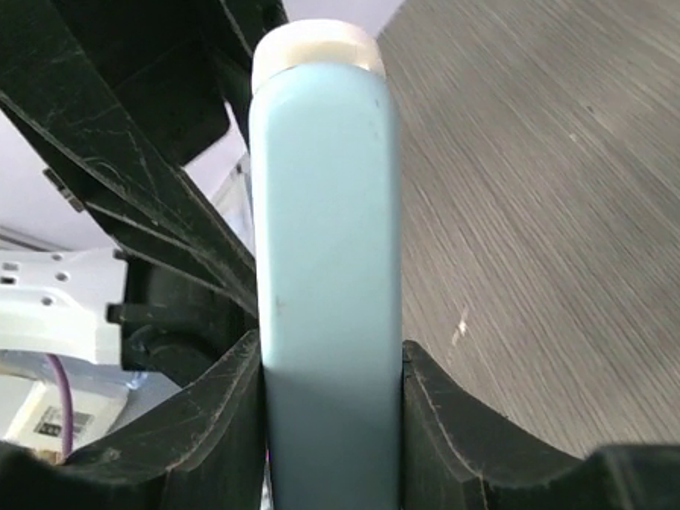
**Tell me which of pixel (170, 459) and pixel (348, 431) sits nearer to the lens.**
pixel (170, 459)

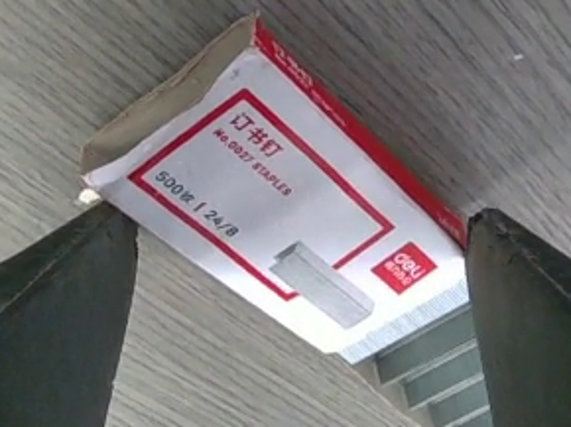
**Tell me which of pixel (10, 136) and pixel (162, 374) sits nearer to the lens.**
pixel (10, 136)

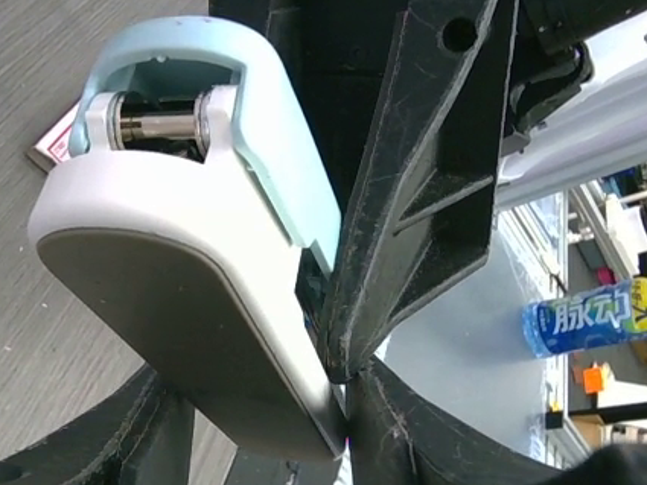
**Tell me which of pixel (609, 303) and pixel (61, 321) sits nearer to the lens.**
pixel (61, 321)

